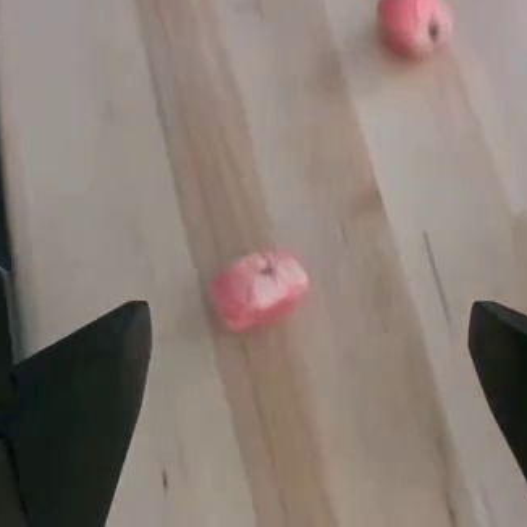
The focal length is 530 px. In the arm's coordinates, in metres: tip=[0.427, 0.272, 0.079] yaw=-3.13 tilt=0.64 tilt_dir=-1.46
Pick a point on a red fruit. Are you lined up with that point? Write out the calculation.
Red fruit: at (257, 290)
Spot straight below the gripper: (320, 350)
Gap right in the image: about -0.021 m
Gap up in the image: about 0.018 m
Image right, in the arm's axes = (cos(yaw), sin(yaw)) = (cos(-3.13), sin(-3.13)) = (-1.000, -0.012)
Image up, in the arm's axes = (-sin(yaw), cos(yaw)) = (0.012, -1.000)
Move = gap right * image right + gap up * image up = -0.021 * (-1.000, -0.012) + 0.018 * (0.012, -1.000) = (0.021, -0.018) m
Target = tip + move = (0.427, 0.272) + (0.021, -0.018) = (0.448, 0.254) m
Length of the move = sqrt(0.021^2 + (-0.018)^2) = 0.028 m
Lined up (within 0.02 m)? 0.028 >= 0.02, so no
